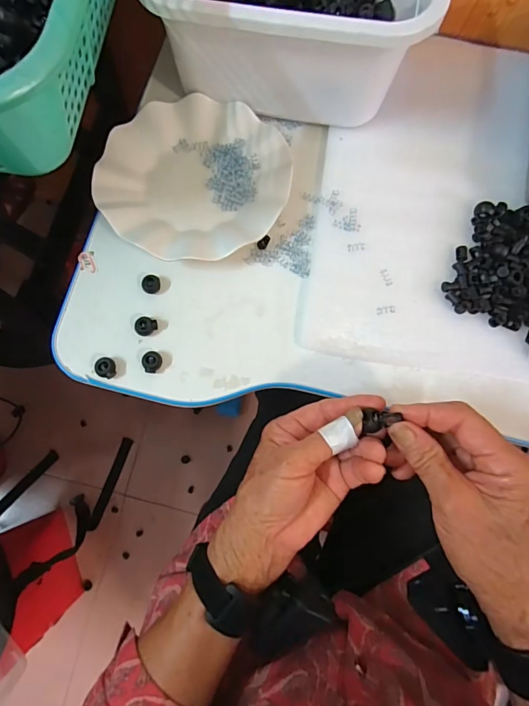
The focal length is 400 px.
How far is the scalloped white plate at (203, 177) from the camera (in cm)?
39.1
